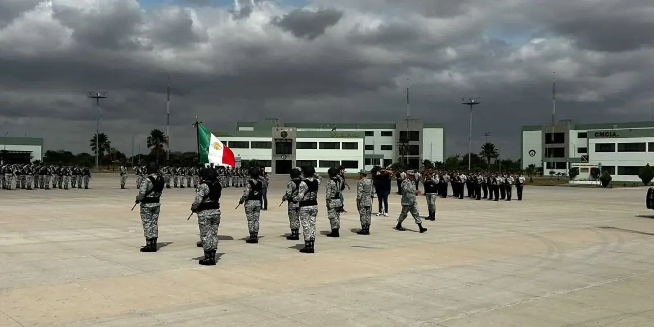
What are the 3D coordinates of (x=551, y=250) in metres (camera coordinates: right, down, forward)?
(5.06, 1.97, 12.60)

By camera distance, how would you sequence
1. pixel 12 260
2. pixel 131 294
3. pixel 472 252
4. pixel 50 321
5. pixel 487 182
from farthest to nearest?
1. pixel 487 182
2. pixel 472 252
3. pixel 12 260
4. pixel 131 294
5. pixel 50 321

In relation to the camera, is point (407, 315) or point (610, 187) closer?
point (407, 315)

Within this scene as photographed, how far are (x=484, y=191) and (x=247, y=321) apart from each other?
97.0 ft

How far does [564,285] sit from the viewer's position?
29.5ft

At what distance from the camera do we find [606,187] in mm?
59969

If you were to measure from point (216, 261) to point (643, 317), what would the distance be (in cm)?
703

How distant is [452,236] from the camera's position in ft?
49.4

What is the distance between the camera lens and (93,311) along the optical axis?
6902 mm

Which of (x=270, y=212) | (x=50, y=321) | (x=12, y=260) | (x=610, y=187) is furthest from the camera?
(x=610, y=187)

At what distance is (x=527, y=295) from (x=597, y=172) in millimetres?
71698

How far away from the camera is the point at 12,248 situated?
11.7 metres

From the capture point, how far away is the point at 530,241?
14188mm

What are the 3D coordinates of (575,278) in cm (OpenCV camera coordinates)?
(426, 196, 956)

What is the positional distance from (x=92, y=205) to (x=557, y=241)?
712 inches

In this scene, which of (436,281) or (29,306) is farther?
(436,281)

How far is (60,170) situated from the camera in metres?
36.8

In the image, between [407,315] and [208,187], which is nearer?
[407,315]

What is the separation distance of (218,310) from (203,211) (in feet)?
11.5

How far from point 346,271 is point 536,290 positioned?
314 cm

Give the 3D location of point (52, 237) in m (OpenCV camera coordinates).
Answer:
(-6.56, 1.78, 13.35)

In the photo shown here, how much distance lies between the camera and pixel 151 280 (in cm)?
878

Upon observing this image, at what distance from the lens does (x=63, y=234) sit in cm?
1395
